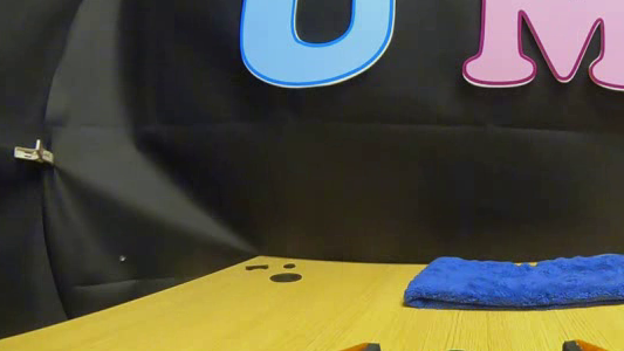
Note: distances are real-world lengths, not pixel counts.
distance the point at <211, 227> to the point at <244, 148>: 20.9 cm
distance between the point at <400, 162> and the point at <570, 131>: 30.0 cm
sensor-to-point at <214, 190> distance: 77.0 cm
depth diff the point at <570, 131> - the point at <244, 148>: -21.2 cm
